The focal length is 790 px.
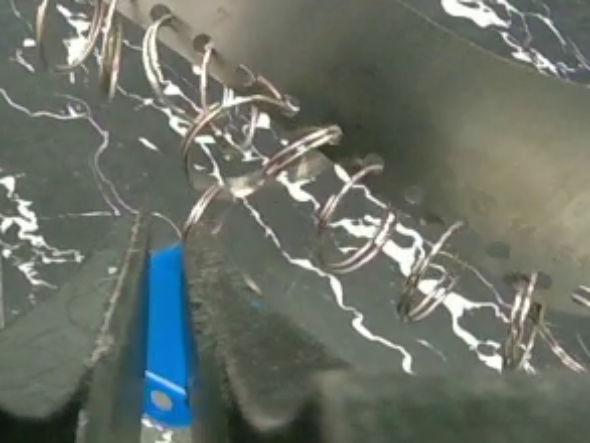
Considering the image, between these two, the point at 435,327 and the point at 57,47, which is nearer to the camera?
the point at 435,327

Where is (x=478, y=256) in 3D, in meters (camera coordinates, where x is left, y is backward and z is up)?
(-0.036, -0.165, -0.007)

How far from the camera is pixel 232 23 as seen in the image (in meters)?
0.15

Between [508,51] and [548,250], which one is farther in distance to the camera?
[508,51]

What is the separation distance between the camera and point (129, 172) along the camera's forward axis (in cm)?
35.5

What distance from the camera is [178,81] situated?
0.40 meters

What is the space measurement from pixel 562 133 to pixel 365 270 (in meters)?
0.20

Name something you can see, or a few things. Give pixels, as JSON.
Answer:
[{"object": "blue-headed key", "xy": [168, 349]}]

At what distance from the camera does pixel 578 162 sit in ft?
0.50

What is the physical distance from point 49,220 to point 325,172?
0.13m

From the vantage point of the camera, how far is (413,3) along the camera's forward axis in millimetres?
471

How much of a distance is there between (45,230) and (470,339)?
0.25 meters

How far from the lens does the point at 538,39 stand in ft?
1.53

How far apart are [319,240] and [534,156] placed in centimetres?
19.4

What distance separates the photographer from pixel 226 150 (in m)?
0.37

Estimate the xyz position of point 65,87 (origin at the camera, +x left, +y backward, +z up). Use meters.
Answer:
(0.114, -0.381, 0.067)

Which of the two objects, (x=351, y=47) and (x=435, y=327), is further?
(x=351, y=47)

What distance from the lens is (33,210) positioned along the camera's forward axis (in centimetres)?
33.2
